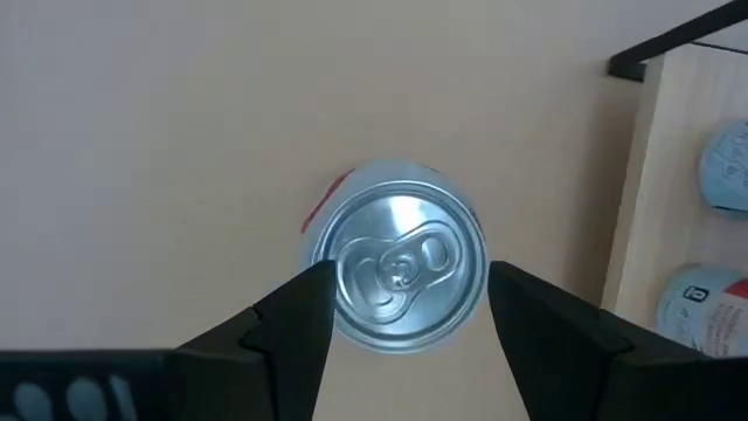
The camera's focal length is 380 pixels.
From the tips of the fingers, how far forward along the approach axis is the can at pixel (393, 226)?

10mm

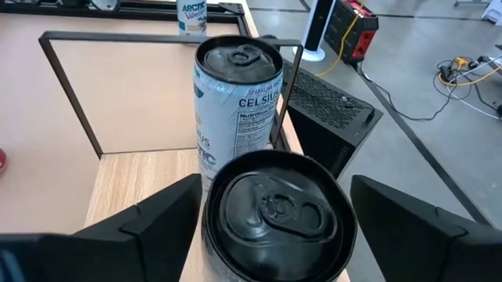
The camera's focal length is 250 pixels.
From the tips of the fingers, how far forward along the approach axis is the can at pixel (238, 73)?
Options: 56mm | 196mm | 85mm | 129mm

56mm

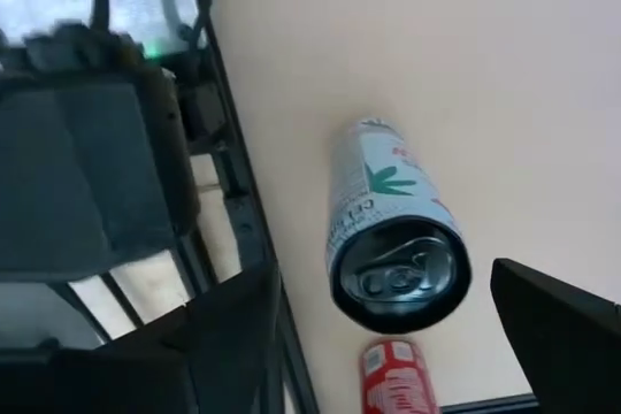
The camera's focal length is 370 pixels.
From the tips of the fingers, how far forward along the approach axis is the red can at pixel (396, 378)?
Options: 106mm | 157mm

157mm

